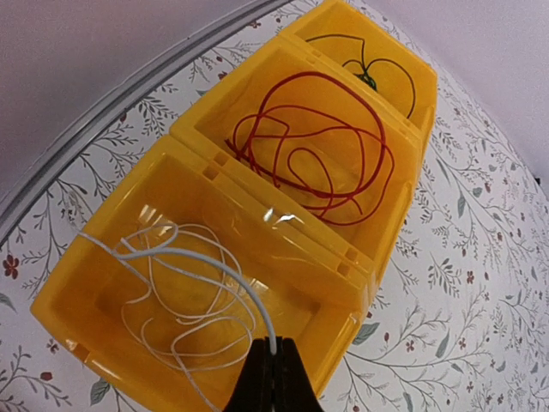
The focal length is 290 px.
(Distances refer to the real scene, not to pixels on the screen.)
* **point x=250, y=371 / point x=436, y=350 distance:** 26.9 cm
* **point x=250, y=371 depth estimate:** 7.2 cm
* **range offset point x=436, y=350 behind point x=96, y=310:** 7.6 cm
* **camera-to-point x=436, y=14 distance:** 37.4 cm
